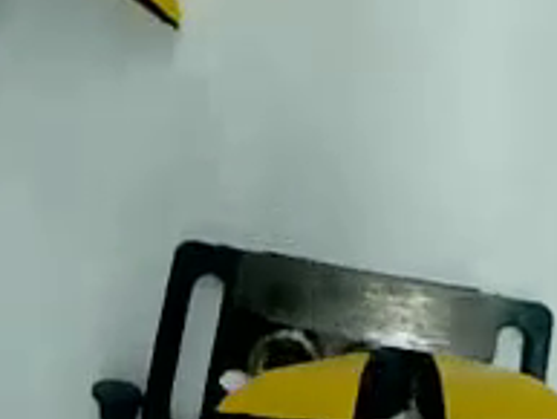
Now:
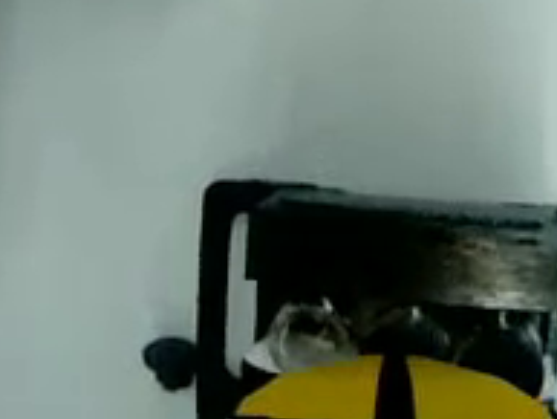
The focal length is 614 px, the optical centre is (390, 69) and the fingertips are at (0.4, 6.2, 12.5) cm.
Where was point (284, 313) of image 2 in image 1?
[261, 344]
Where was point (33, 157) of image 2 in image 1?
out of view
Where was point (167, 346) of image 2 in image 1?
[112, 387]
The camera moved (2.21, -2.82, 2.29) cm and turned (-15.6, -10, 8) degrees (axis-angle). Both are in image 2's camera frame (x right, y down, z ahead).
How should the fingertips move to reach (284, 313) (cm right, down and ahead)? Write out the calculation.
Same point in image 1: (261, 344)
Lens distortion: large, but it mostly cancels out here
Without the rotation = (261, 344) rotated by (15.6, 10, -8) degrees = (401, 165)
Parallax in y = 165 - 313 = -148 px
Pixels from centre = 165 - 69 = 96 px
Depth = (focal length * move down - pixels from centre * move ahead) / parallax = (614 * (-2.82) - 96 * 2.29) / (-148) = (-1731.48 - 219.84) / (-148) = -1951.32 / (-148) = 13.2 cm
Right of the camera: about -2.4 cm
Down from the camera: about 5.6 cm
From the fingertips = (right, down, depth) - fingertips = (-2.4, 5.6, 13.2) - (0.4, 6.2, 12.5) = (-2.8, -0.6, 0.7) cm
Between the fingers? maybe
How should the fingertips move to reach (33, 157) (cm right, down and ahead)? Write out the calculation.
Same point in image 1: out of view, so can't triangulate
Depth: about 20.6 cm
Right of the camera: about -13.8 cm
Down from the camera: about 3.4 cm
From the fingertips = (right, down, depth) - fingertips = (-13.8, 3.4, 20.6) - (0.4, 6.2, 12.5) = (-14.2, -2.8, 8.1) cm
Between the fingers? no
